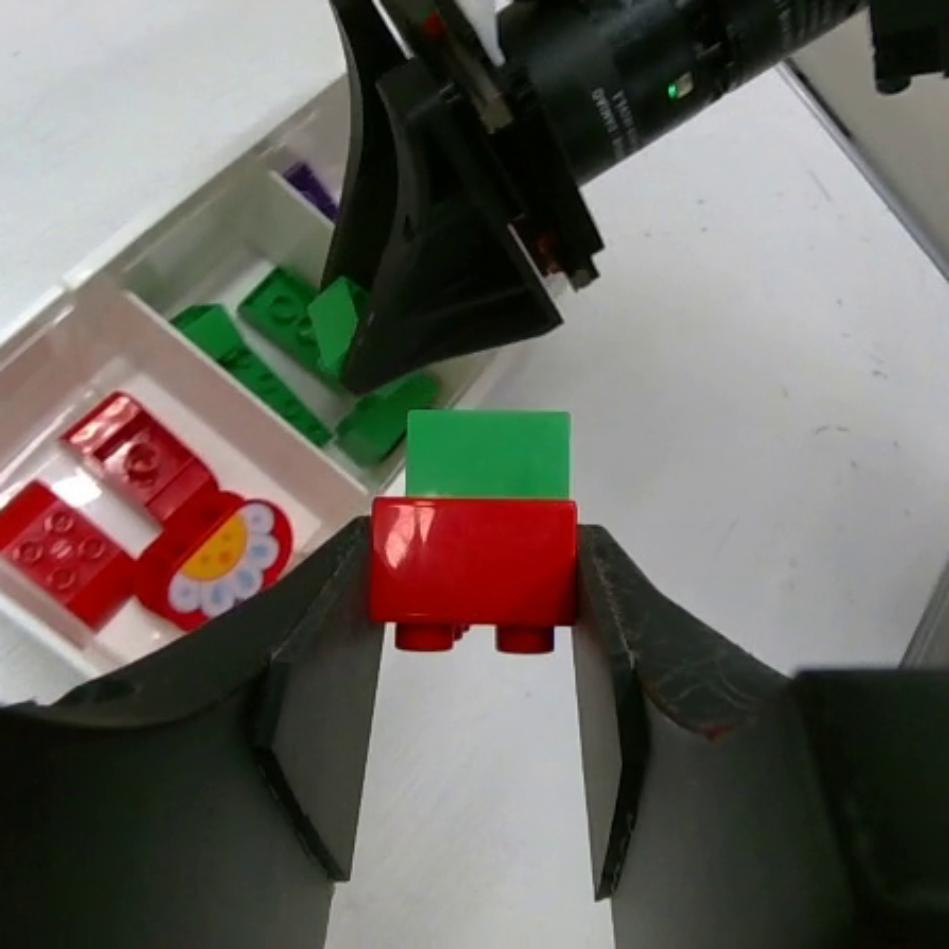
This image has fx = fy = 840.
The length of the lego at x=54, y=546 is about 6.0 cm.
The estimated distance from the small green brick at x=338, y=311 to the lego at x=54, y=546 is 15.2 cm.
